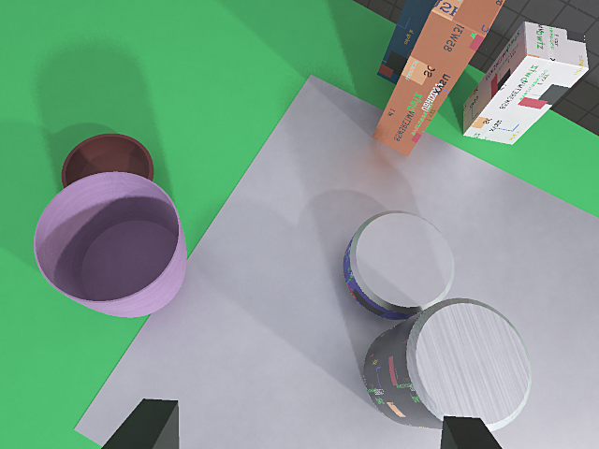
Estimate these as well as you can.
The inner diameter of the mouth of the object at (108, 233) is 8.8 cm.
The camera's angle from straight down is 23 deg.
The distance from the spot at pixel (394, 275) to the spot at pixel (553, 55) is 20.9 cm.
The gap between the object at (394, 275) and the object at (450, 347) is 0.5 cm.
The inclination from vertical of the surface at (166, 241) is 90 deg.
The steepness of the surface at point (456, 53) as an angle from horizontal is 90 deg.
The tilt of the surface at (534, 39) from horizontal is 0 deg.
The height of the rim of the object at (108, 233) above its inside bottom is 7.2 cm.
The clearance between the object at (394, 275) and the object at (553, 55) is 12.1 cm.
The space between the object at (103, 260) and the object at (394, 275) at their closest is 12.4 cm.
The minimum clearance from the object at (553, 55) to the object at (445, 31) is 3.0 cm.
